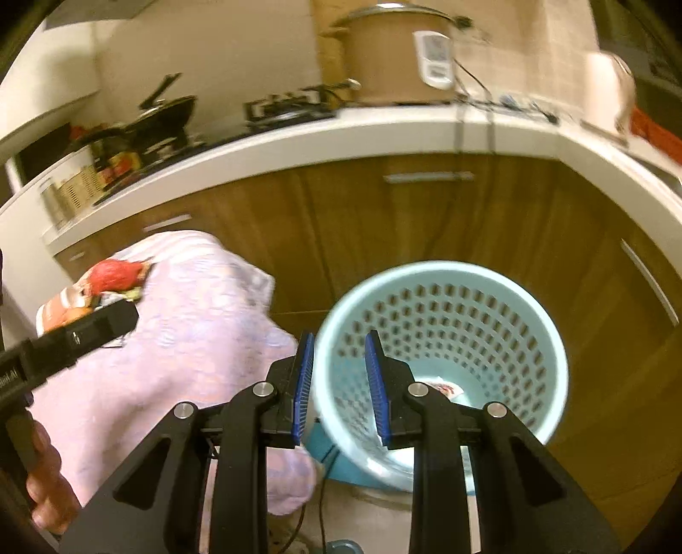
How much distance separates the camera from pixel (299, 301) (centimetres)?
59.1 cm
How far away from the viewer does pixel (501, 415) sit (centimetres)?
6.3 cm
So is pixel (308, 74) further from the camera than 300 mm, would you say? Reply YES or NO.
YES
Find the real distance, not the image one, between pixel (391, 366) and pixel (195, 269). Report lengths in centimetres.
31.0 cm
